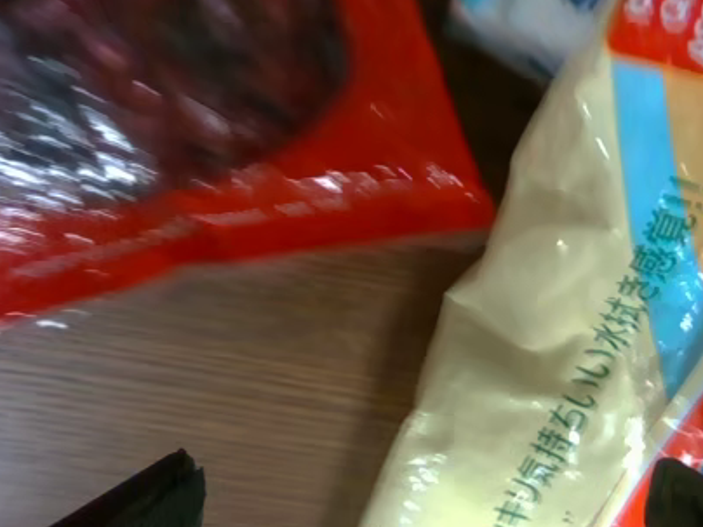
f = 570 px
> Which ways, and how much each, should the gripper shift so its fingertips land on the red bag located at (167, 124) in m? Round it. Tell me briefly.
0.05 m left, 0.05 m up and 0.03 m forward, gripper frame.
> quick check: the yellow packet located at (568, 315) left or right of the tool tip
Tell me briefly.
Right!
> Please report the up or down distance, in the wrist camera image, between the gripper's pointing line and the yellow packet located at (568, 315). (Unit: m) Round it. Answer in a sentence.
Go 0.02 m up.
